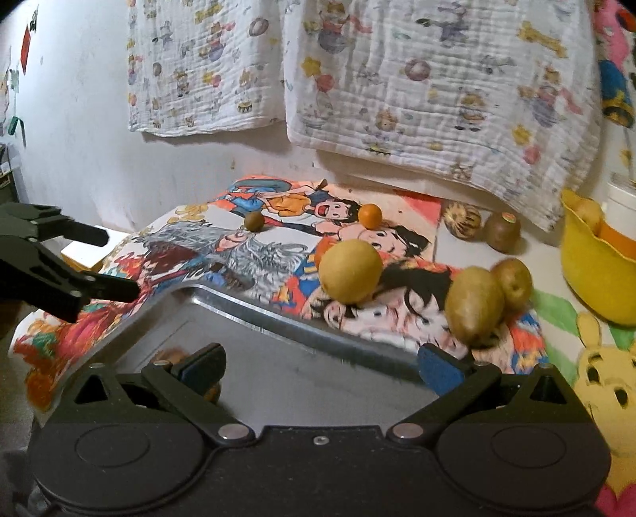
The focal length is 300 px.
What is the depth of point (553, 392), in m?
0.06
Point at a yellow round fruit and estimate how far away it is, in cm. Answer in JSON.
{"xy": [349, 270], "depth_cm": 25.4}
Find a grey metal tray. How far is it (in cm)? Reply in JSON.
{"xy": [292, 372], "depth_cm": 21.5}
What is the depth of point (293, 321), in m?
0.24
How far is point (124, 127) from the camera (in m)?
0.64
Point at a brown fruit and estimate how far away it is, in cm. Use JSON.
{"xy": [502, 228], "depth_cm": 33.9}
